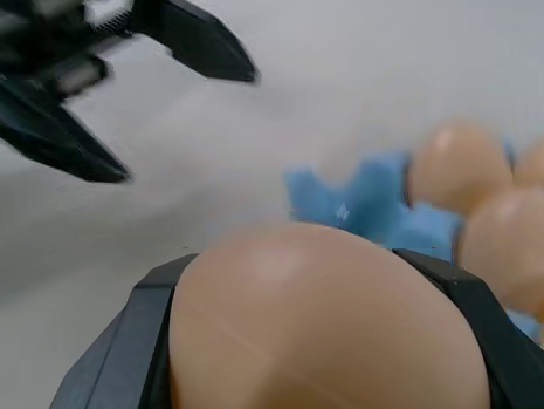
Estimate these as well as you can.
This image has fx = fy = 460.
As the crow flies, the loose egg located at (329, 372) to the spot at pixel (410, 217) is 5 inches.
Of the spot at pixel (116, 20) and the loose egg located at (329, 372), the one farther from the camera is the spot at pixel (116, 20).
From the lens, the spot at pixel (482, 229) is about 6 inches away.
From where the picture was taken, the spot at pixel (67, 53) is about 8 inches away.
